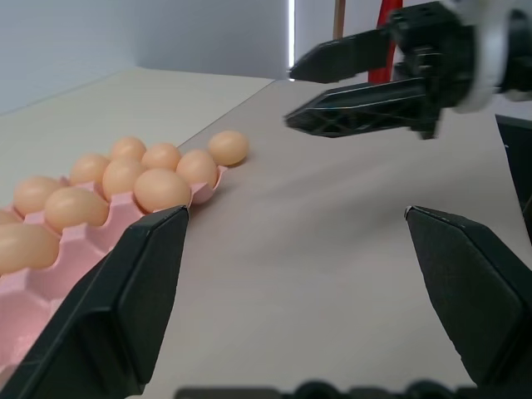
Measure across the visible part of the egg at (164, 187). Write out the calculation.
True span ≈ 4.2 cm
Edges: (135, 193), (186, 184)
Apparent span = sqrt((186 - 135)^2 + (193 - 184)^2) = 52 px
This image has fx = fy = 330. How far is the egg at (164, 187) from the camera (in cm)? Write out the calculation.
Distance from the camera = focal length * true span / apparent span = 330 * 4.2 / 52 = 26.7 cm
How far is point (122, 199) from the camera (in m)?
0.270
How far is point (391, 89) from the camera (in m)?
0.173
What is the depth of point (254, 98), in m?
0.589
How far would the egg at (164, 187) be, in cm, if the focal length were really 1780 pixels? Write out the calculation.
Distance from the camera = focal length * true span / apparent span = 1780 * 4.2 / 52 = 143.8 cm
